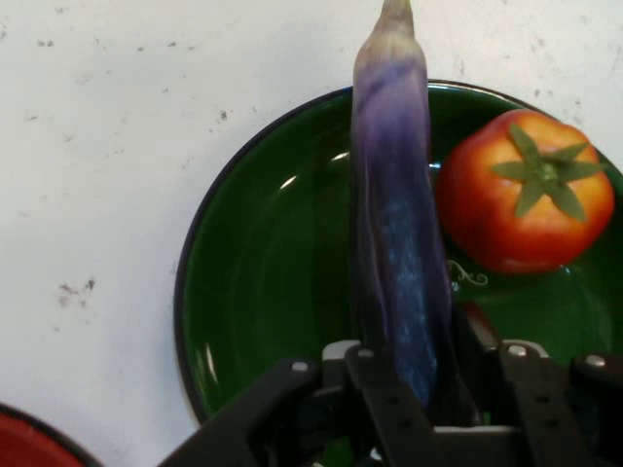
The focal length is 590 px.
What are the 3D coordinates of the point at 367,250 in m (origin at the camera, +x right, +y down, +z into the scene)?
(0.018, 0.006, 0.187)

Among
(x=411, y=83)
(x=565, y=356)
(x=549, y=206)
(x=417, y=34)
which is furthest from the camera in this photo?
(x=417, y=34)

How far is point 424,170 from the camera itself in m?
0.192

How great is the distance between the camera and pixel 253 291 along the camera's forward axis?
0.287 m

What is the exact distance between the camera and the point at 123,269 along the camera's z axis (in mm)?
298

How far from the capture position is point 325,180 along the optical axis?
0.308 meters

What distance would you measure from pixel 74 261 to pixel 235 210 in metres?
0.087

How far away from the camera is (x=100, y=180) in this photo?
31.4 centimetres

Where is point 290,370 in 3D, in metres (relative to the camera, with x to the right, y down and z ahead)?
(-0.005, 0.031, 0.134)

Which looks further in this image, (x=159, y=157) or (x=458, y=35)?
(x=458, y=35)

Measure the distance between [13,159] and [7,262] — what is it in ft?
0.190

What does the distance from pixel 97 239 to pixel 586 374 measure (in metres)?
0.242

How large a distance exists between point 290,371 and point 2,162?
9.97 inches

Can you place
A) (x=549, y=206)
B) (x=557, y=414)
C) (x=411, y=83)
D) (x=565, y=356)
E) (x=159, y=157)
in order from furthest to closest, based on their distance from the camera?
(x=159, y=157) > (x=565, y=356) > (x=549, y=206) > (x=411, y=83) > (x=557, y=414)

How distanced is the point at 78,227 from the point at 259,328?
10.9 centimetres

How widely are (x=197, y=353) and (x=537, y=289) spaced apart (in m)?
0.168

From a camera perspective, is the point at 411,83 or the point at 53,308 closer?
the point at 411,83

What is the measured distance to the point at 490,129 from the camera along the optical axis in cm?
26.5

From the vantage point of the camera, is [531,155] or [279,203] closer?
[531,155]

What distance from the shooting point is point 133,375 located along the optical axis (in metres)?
0.280

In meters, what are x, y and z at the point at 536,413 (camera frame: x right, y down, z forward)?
(0.039, 0.032, 0.104)

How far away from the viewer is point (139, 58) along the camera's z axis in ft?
1.118

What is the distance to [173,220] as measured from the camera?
0.307m
